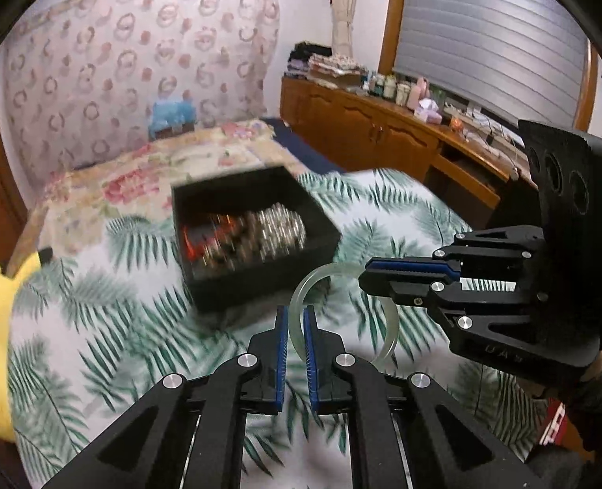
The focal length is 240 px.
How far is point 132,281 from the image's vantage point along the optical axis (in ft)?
0.654

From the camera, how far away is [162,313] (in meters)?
0.184

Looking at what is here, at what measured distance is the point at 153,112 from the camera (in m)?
1.408

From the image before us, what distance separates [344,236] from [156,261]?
0.212 m

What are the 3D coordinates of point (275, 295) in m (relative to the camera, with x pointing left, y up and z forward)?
(0.023, -0.046, 0.214)

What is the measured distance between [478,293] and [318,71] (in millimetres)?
1878

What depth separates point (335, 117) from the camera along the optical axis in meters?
1.515

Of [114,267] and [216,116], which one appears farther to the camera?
[216,116]

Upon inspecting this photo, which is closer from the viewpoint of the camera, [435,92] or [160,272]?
[160,272]

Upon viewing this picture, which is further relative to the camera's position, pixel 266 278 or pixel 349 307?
pixel 349 307

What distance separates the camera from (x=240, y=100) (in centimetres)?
172.6

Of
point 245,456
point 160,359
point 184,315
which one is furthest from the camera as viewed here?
point 184,315

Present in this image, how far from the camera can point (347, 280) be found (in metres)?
0.236

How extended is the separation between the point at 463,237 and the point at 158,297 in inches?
10.08

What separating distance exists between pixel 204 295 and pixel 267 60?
214.9 centimetres

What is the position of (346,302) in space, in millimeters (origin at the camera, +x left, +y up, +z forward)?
(-42, -53, 218)

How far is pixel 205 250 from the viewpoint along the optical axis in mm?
224

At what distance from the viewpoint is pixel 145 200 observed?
728 mm

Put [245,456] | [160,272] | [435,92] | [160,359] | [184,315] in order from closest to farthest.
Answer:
[245,456]
[160,359]
[184,315]
[160,272]
[435,92]

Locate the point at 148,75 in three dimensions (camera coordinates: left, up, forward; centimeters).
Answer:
(110.8, 126.4, 118.6)

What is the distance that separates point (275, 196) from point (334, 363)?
0.234 m

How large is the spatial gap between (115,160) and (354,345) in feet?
4.491

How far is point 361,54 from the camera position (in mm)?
1491
